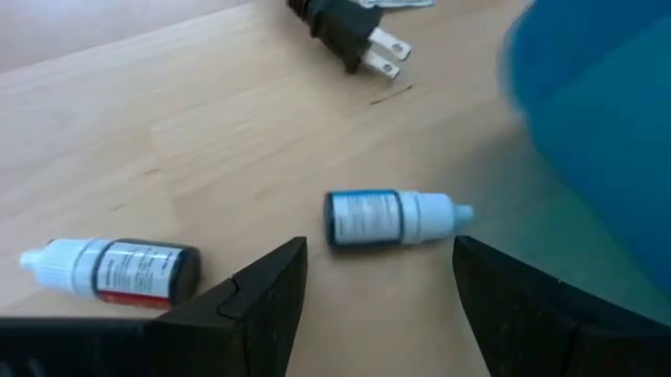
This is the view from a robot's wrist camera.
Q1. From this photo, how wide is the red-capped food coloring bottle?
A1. 1.7 centimetres

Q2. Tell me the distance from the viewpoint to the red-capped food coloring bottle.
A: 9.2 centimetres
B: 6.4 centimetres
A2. A: 9.2 centimetres

